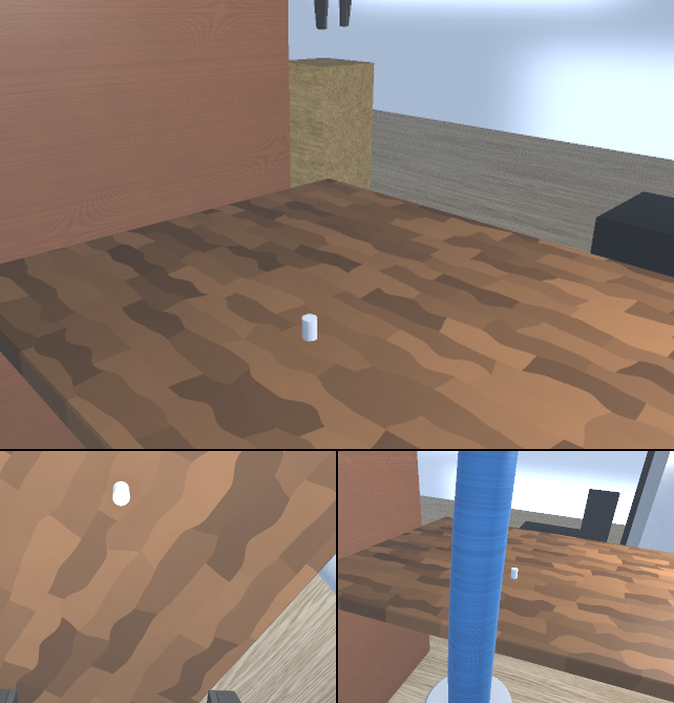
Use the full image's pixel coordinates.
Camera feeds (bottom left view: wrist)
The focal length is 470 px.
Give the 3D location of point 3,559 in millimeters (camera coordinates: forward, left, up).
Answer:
(436, 157, 17)

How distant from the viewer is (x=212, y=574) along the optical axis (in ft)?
1.533

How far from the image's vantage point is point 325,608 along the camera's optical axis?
1427 mm

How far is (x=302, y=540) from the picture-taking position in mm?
460

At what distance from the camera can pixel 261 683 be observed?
60.70 inches

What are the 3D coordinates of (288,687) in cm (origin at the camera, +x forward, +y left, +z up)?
(156.1, -38.8, -35.7)

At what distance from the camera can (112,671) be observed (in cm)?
51.2

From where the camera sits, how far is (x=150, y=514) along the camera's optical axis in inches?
16.98

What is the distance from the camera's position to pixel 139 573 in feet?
1.504

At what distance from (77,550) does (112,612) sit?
76mm

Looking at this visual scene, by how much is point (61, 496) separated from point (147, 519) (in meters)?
0.080

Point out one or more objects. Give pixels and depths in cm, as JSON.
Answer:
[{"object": "cap", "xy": [121, 493], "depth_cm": 39.7}]

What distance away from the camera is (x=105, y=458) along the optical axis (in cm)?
40.3

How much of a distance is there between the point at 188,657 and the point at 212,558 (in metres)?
0.120
